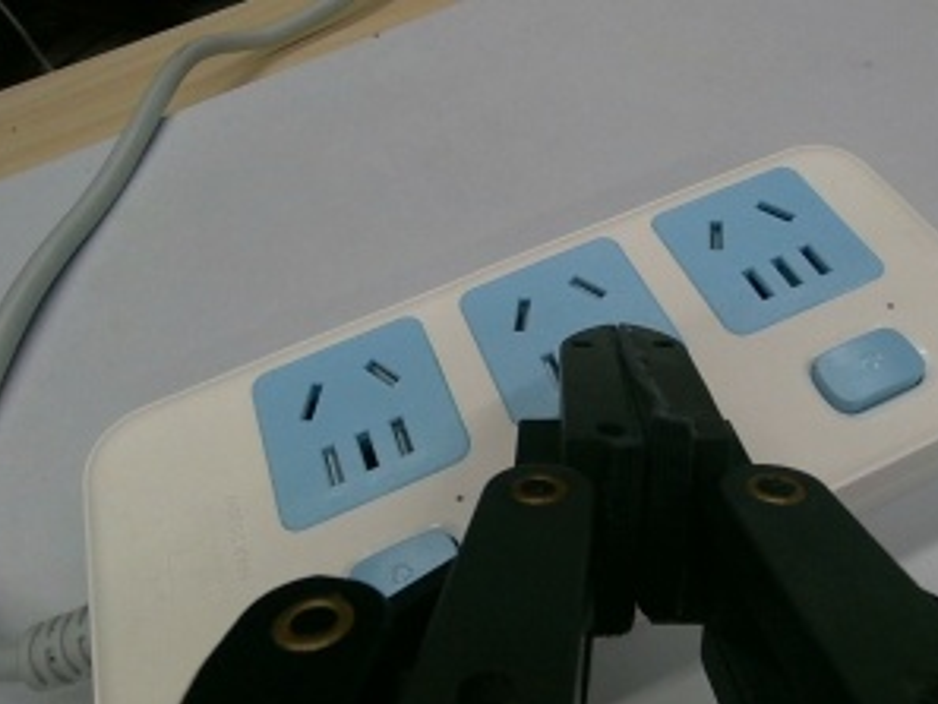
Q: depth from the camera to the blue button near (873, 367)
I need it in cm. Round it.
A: ~12 cm
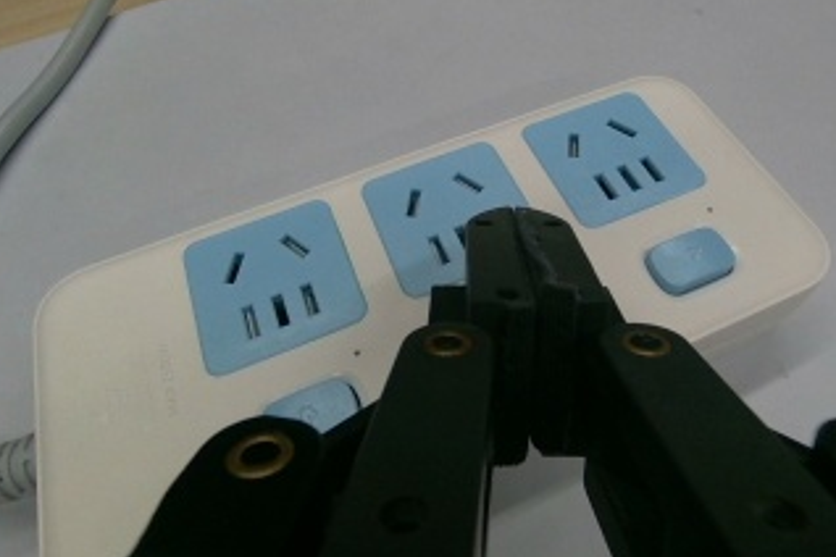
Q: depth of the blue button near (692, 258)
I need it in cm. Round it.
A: ~12 cm
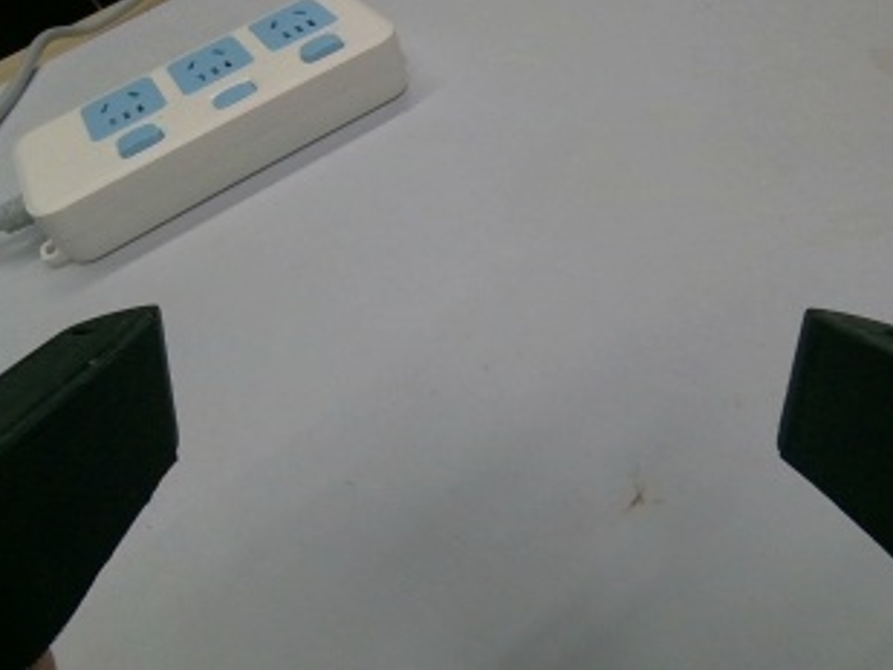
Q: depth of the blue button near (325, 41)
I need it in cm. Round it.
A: ~26 cm
